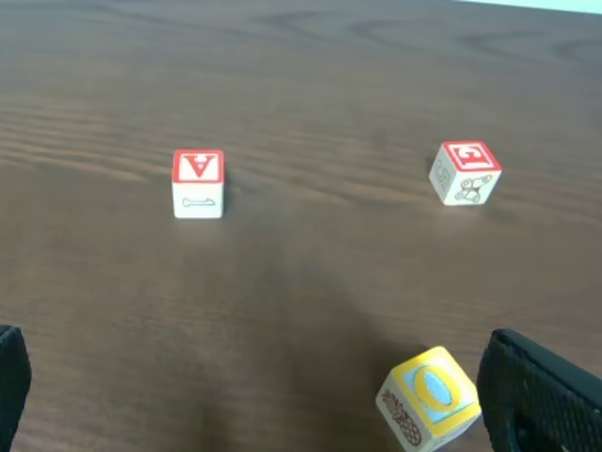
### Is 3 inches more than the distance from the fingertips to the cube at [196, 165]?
Nope

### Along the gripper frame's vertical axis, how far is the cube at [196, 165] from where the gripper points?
Down by 2.0 inches

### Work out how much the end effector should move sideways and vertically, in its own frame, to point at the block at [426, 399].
Right by 2.9 inches and down by 3.8 inches

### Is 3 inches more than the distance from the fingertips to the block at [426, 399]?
Nope

